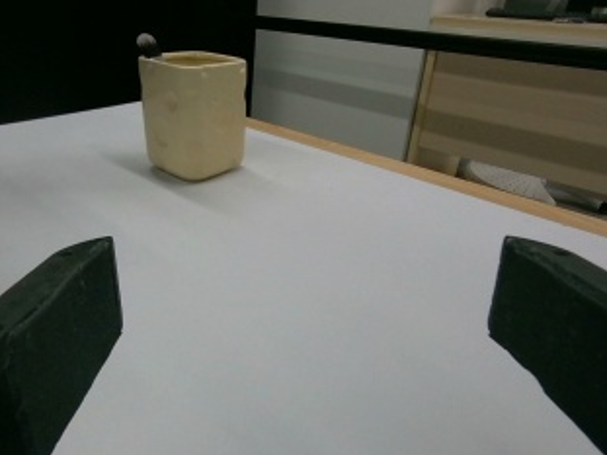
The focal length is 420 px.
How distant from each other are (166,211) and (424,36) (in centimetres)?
98.9

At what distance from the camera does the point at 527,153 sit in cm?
137.7

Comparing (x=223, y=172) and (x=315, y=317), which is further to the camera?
(x=223, y=172)

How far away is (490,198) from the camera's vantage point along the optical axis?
0.468 m

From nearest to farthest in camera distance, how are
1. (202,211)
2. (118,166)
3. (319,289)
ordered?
(319,289) < (202,211) < (118,166)

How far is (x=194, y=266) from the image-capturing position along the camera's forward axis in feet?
0.948

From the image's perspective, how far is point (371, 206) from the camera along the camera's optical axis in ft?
1.310

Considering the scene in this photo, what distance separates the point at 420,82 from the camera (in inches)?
58.57

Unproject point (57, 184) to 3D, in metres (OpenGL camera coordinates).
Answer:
(-0.234, 0.041, -0.383)

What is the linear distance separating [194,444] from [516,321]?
145mm

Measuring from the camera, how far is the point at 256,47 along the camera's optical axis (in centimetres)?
177.5

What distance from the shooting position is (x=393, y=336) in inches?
9.74

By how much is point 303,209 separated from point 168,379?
0.692 feet

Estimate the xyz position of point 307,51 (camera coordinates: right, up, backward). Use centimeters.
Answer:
(1.2, 68.2, -165.1)

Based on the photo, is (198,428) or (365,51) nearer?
(198,428)

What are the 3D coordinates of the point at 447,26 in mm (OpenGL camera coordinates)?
(443, 622, -1347)

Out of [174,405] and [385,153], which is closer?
[174,405]

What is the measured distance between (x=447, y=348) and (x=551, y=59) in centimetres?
95.9

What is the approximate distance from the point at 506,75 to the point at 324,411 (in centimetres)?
139.4

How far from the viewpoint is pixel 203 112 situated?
0.376 meters

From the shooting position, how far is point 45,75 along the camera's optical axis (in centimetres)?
101.6

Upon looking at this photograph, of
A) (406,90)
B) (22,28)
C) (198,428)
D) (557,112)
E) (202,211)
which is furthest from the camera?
(406,90)

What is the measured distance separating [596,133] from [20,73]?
1.532 m
